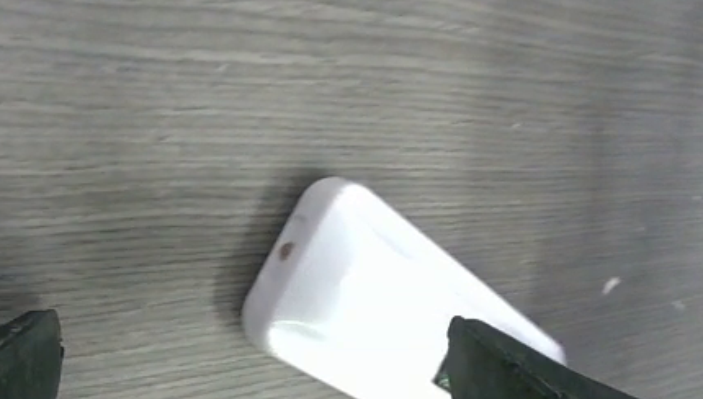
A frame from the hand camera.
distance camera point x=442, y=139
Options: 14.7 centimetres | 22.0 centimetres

22.0 centimetres

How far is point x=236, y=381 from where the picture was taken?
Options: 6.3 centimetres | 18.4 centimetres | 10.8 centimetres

18.4 centimetres

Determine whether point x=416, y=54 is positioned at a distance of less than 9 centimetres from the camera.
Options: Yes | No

No

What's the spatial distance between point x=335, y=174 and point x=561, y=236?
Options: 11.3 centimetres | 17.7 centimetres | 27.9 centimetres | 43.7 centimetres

11.3 centimetres

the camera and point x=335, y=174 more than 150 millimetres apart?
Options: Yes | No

Yes

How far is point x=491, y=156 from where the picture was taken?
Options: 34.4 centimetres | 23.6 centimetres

23.6 centimetres

